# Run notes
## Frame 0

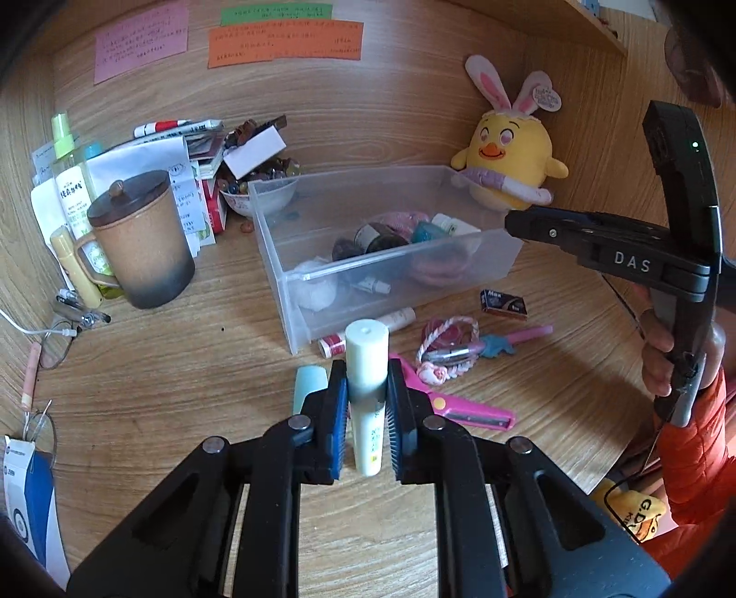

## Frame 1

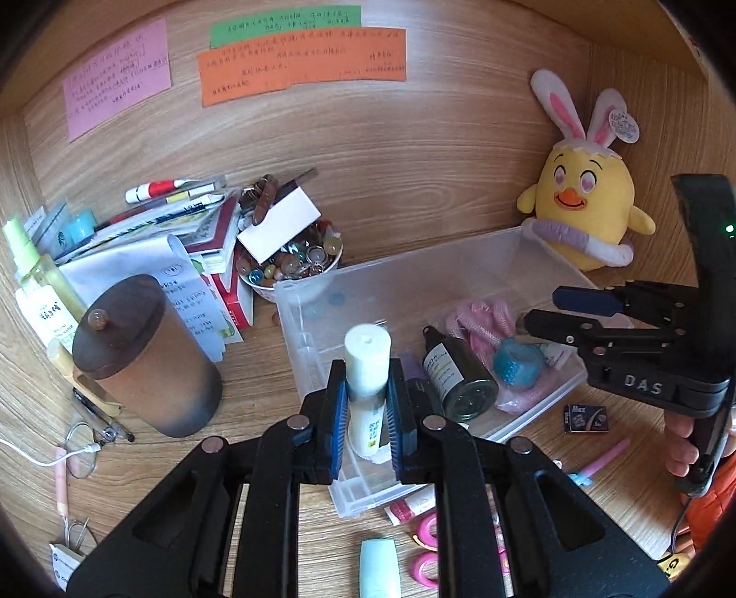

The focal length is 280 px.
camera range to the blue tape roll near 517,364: 17.5 cm
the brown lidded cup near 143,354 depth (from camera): 12.7 cm
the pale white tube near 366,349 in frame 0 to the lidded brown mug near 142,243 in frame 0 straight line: 21.6 cm
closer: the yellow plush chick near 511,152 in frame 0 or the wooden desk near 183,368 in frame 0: the wooden desk
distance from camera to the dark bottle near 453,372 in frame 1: 17.5 cm
